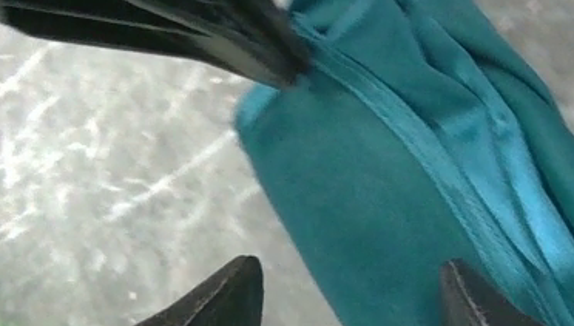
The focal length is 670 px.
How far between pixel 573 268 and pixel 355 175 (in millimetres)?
69

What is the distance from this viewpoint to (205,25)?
166 mm

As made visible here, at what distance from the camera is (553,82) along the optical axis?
0.186 metres

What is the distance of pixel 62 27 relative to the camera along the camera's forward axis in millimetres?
190

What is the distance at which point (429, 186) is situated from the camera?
0.179m

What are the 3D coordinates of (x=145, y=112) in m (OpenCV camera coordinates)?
(-0.066, -0.024, 0.333)

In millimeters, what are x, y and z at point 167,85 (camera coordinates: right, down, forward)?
(-55, -36, 327)

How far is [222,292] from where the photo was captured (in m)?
0.120

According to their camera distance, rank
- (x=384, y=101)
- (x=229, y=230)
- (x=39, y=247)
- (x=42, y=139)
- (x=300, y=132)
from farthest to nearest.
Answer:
(x=42, y=139)
(x=39, y=247)
(x=229, y=230)
(x=300, y=132)
(x=384, y=101)

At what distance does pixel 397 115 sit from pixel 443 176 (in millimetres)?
24

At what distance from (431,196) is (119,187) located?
19.0 centimetres

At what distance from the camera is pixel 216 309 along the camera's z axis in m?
0.112

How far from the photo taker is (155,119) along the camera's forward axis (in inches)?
12.81

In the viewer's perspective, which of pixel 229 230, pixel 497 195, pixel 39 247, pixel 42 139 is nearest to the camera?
pixel 497 195

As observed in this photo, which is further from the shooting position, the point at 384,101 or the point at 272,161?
the point at 272,161

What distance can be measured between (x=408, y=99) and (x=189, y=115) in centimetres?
14.1

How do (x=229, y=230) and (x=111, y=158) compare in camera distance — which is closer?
(x=229, y=230)

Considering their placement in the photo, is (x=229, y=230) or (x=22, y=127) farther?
(x=22, y=127)

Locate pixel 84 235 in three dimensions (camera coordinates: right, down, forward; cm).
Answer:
(-9.7, 3.5, 33.8)

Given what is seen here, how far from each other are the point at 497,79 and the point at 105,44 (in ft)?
0.361

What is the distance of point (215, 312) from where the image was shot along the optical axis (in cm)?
11.1

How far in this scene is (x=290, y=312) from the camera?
0.229m

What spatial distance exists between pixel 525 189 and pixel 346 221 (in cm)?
5.5
